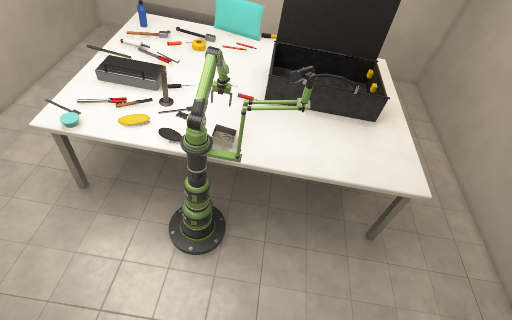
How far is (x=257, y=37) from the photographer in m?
2.83

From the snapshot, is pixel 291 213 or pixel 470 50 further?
pixel 470 50

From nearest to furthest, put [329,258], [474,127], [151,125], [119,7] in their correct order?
[151,125]
[329,258]
[474,127]
[119,7]

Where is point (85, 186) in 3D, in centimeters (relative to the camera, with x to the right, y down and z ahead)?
(-133.2, 20.7, 233.5)

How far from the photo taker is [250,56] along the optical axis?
104.34 inches

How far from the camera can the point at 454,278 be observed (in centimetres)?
229.2

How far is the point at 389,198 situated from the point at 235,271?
61.62 inches

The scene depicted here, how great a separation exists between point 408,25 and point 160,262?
12.320ft

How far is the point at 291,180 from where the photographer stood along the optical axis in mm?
2711

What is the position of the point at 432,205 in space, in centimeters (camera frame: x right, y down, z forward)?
(162.2, 41.8, 274.7)

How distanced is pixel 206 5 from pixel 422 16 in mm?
2595

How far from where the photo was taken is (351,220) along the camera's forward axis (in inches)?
98.95

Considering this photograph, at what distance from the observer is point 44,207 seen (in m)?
2.21

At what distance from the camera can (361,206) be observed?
103.38 inches

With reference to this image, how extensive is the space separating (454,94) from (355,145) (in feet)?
6.66

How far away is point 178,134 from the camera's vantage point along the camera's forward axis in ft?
6.10

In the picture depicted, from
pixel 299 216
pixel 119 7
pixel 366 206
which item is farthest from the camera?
pixel 119 7

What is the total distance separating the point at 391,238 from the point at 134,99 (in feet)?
7.39

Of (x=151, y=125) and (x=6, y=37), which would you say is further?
(x=6, y=37)

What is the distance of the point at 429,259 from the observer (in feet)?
7.78

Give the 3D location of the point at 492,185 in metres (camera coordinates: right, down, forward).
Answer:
(2.027, 0.219, 2.561)

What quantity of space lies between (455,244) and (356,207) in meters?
0.85

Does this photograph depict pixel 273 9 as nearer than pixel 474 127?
No
